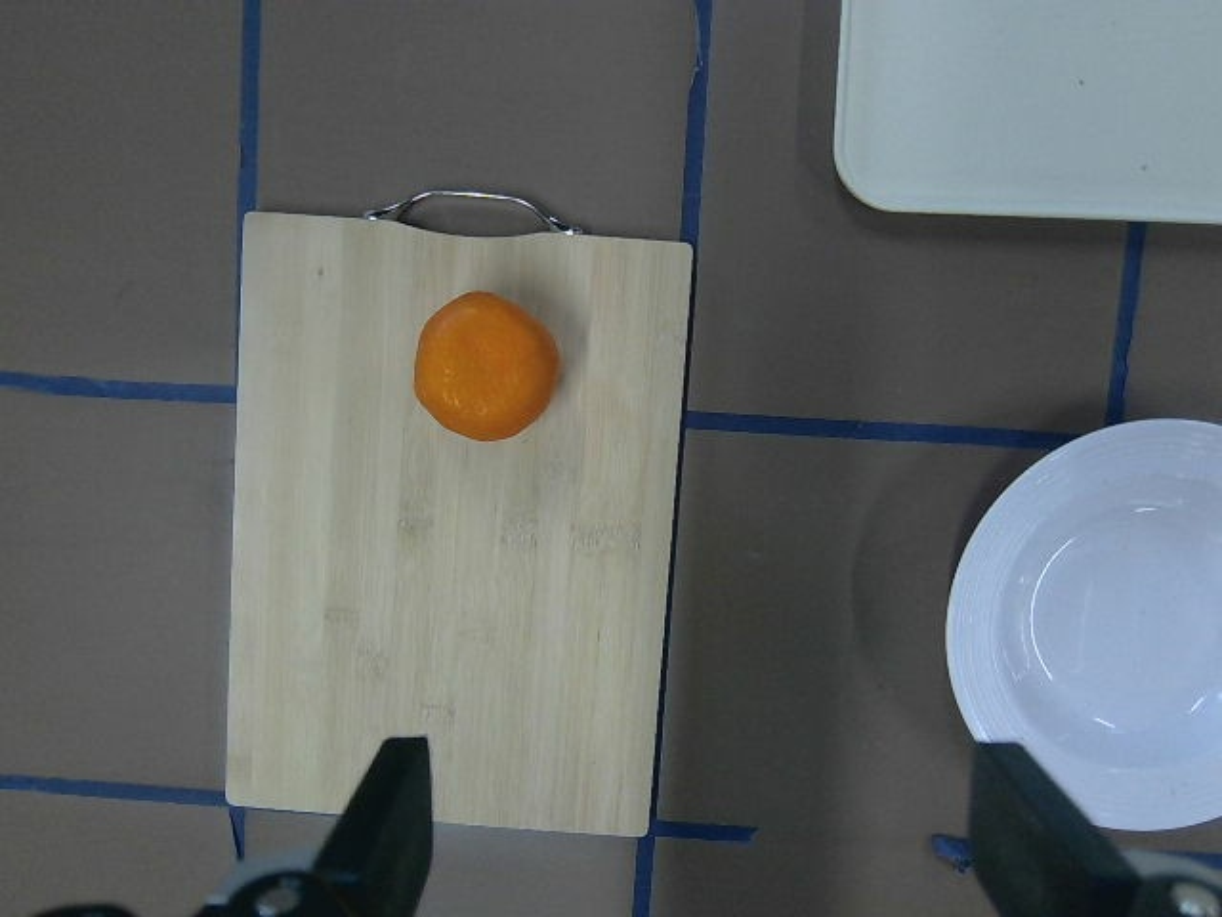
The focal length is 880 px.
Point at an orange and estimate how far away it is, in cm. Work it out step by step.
Position in the image: (485, 365)
Edge pixels: (432, 315), (535, 418)
Size in the image = sqrt((535 - 432)^2 + (418 - 315)^2) = 146 px
Real size ≈ 7.0 cm
Distance = focal length * real size / size in the image = 880 * 7.0 / 146 = 42.2 cm
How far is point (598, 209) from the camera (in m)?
0.48
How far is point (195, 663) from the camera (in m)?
0.51
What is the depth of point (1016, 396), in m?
0.49
